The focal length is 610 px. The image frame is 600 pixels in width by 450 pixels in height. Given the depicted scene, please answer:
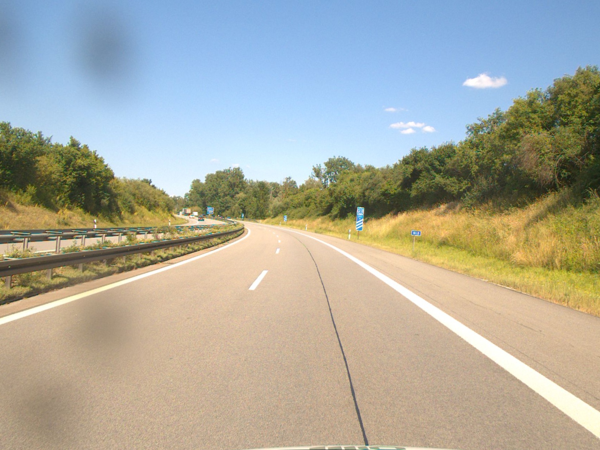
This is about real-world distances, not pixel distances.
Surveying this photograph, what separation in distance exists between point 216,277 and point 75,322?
27.1 ft

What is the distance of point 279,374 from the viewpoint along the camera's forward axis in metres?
6.30

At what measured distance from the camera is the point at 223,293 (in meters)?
13.8

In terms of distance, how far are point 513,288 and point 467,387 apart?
31.4 ft

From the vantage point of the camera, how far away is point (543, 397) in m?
5.40

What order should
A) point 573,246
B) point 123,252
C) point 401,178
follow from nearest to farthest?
point 123,252
point 573,246
point 401,178

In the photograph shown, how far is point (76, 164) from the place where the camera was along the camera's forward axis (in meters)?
67.7

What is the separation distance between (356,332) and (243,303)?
3929mm

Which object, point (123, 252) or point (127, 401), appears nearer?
point (127, 401)

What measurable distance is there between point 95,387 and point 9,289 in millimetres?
7745

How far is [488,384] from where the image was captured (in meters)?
5.81

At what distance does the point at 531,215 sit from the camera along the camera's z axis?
27.7 metres

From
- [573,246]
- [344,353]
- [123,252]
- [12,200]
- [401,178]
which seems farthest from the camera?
[401,178]

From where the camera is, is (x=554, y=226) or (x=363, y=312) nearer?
(x=363, y=312)

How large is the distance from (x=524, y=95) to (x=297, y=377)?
106 ft

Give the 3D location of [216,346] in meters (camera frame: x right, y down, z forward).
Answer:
(-1.07, 1.48, 7.79)

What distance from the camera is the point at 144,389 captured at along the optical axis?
225 inches

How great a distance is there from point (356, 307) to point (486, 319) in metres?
2.50

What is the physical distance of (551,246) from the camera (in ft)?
75.0

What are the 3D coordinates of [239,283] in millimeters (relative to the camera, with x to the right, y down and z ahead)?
(-1578, 1470, 15968)

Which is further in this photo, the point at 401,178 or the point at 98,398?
the point at 401,178

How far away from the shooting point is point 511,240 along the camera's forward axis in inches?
1054

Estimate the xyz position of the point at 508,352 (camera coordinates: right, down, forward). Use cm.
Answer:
(254, 148, 728)
